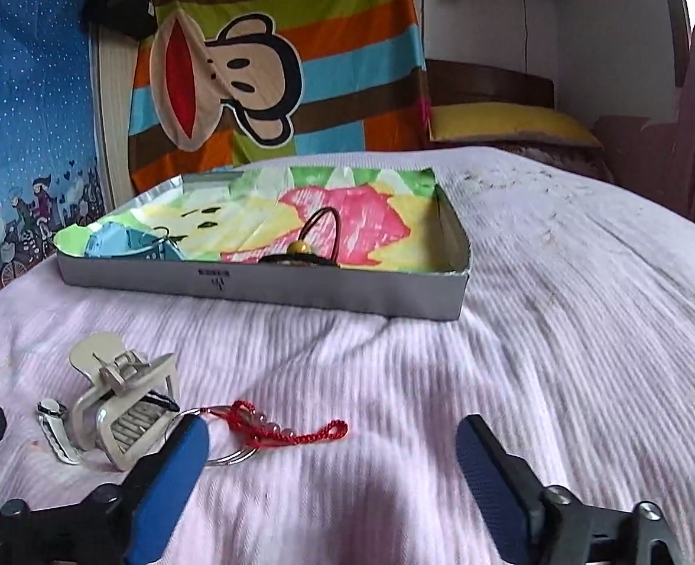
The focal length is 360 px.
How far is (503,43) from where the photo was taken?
4.540 feet

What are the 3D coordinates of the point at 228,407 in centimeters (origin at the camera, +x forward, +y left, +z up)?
(17.4, 6.2, -6.5)

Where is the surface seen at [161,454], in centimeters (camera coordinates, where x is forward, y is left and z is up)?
(7.9, 4.9, -4.4)

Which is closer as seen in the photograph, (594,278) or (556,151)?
(594,278)

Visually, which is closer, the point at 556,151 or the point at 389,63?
the point at 556,151

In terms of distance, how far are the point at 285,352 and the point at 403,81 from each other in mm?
1447

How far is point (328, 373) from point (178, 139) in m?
1.40

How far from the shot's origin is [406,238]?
0.34 meters

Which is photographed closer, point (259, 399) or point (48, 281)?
point (259, 399)

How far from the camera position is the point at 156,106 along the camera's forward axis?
1.24m

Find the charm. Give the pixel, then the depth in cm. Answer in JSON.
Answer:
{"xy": [273, 427], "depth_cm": 15.8}

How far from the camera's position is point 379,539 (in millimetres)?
102

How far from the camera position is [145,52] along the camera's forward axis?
116.2cm

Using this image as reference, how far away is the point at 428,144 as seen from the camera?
1233 mm

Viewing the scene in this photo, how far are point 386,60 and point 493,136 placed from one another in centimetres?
60.7

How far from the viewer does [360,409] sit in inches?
6.71

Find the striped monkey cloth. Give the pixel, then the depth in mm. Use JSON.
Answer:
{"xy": [268, 54], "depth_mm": 1369}

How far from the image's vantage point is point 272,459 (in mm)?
136

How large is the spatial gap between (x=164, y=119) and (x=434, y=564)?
5.201 ft
